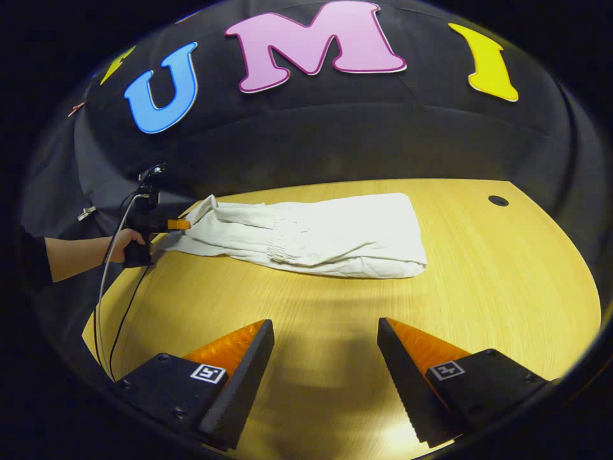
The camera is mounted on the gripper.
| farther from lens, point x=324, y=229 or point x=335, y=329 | Point x=324, y=229. |
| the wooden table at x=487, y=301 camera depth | 17 cm. |
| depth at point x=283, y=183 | 55 cm. |
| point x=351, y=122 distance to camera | 39 cm. |
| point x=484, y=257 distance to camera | 23 cm. |
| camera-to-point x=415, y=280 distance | 24 cm. |
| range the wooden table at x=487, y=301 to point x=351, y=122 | 46 cm. |
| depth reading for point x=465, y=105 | 27 cm. |
